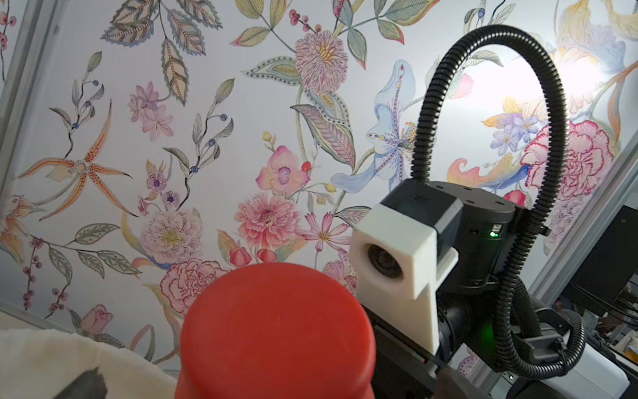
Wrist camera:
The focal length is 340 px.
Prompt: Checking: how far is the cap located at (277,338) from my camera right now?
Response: Somewhere near 0.101m.

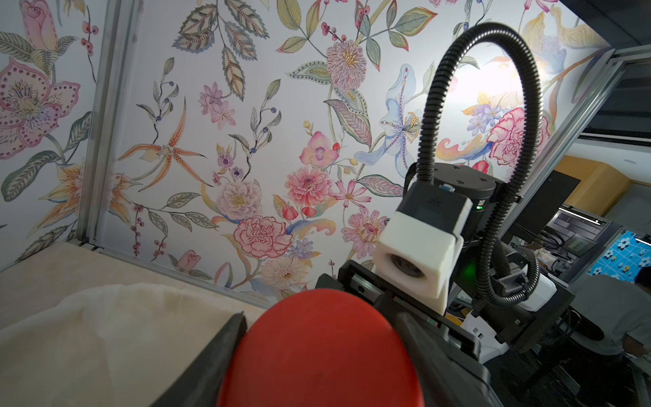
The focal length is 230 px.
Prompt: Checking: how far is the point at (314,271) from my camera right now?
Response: Somewhere near 0.699m.

